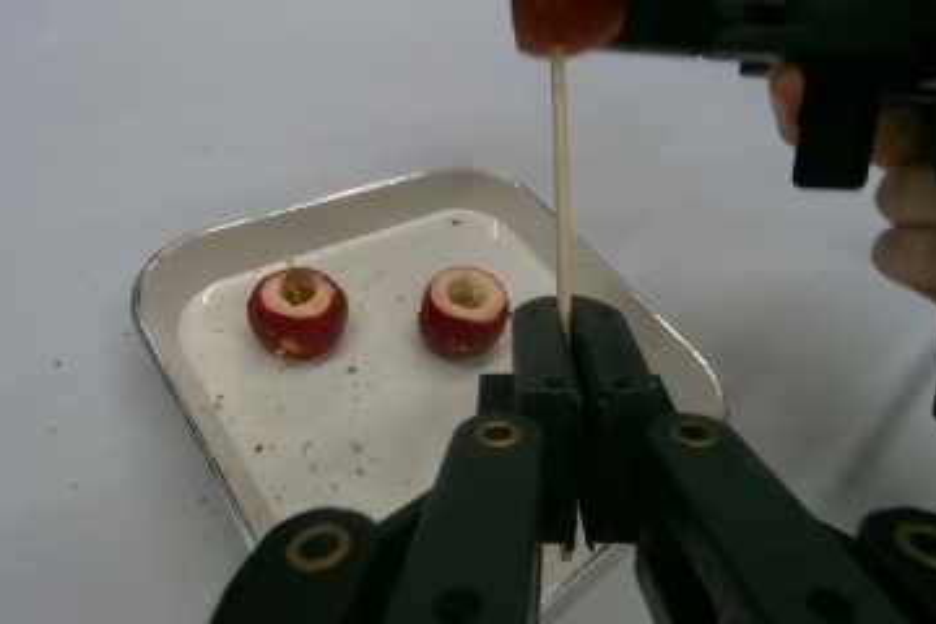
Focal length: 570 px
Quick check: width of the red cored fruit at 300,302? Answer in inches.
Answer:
1.1 inches.
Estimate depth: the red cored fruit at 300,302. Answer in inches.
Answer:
6.9 inches.
